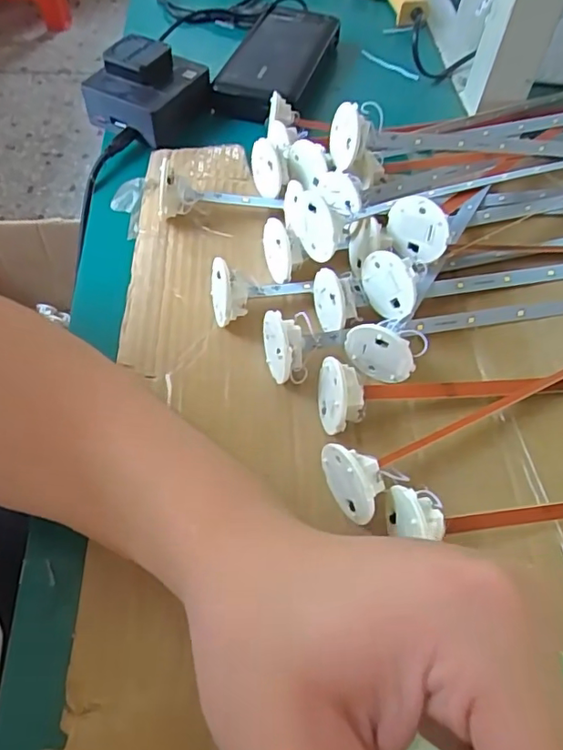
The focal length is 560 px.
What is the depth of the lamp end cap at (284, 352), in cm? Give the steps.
Edges: (277, 310), (283, 384)
Actual size ~ 4.0 cm
Apparent size = sqrt((283 - 277)**2 + (384 - 310)**2) = 74 px
Distance = focal length * actual size / apparent size = 560 * 4.0 / 74 = 30.3 cm
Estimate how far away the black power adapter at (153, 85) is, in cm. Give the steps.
Edges: (103, 54), (202, 111)
Actual size ~ 8.9 cm
Apparent size = sqrt((202 - 103)**2 + (111 - 54)**2) = 114 px
Distance = focal length * actual size / apparent size = 560 * 8.9 / 114 = 43.7 cm
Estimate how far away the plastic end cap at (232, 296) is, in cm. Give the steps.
Edges: (220, 257), (220, 328)
Actual size ~ 4.1 cm
Apparent size = 328 - 257 = 71 px
Distance = focal length * actual size / apparent size = 560 * 4.1 / 71 = 32.3 cm
